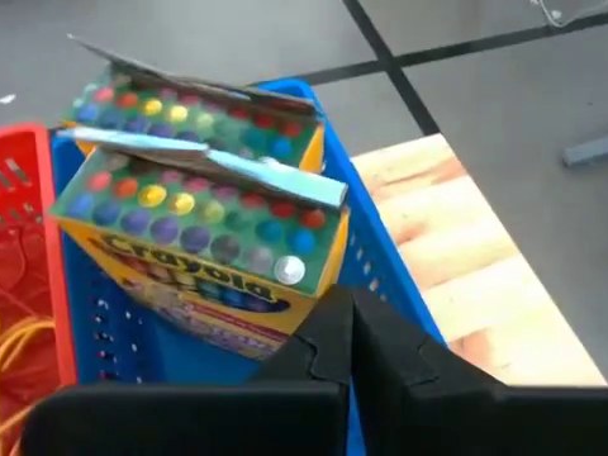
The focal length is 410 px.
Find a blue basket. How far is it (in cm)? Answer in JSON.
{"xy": [155, 354], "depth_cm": 18.7}
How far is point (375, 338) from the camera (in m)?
0.08
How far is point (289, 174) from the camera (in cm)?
10.7
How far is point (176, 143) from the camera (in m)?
0.11
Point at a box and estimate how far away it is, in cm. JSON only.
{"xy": [252, 122], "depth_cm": 11.8}
